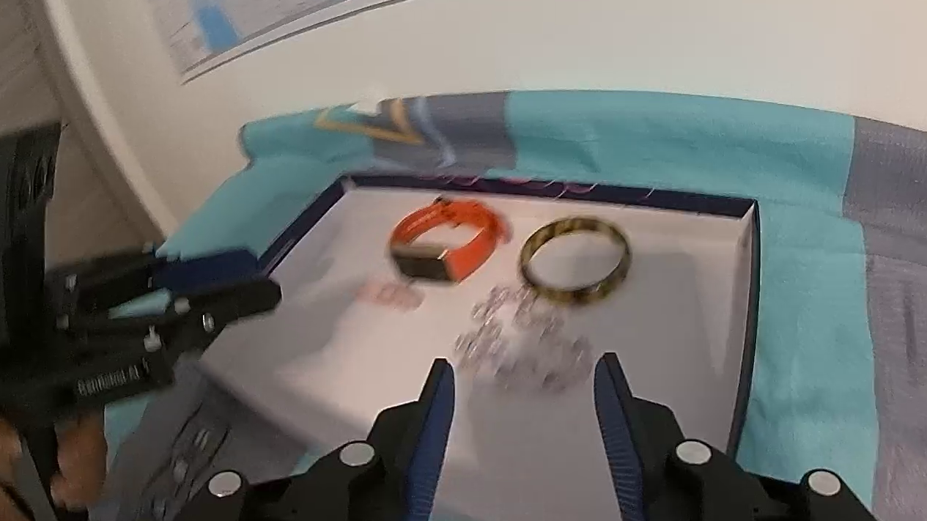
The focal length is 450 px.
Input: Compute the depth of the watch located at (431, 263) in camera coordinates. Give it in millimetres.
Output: 247 millimetres.
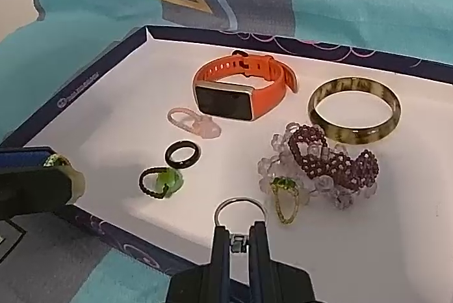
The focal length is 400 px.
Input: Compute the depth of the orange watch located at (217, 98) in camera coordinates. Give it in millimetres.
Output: 266 millimetres.
